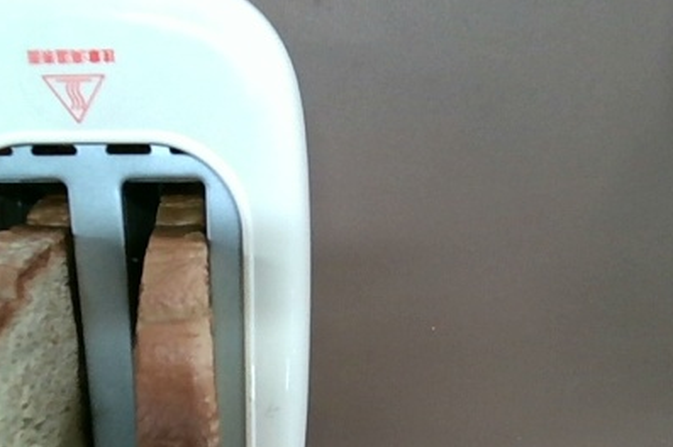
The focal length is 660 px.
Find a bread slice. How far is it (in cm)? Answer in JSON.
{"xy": [173, 341], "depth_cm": 15.0}
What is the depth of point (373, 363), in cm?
39.1
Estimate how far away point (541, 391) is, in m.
0.402
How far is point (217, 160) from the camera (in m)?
0.195
